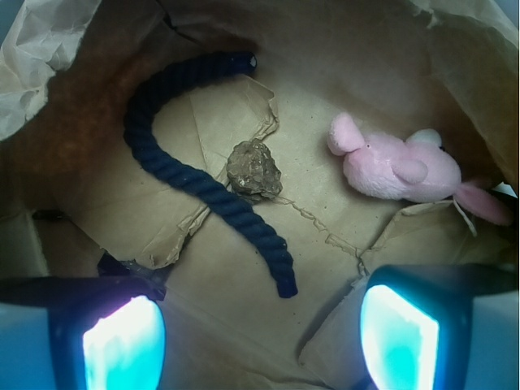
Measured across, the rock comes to 3.0 cm.
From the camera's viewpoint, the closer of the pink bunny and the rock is the pink bunny.
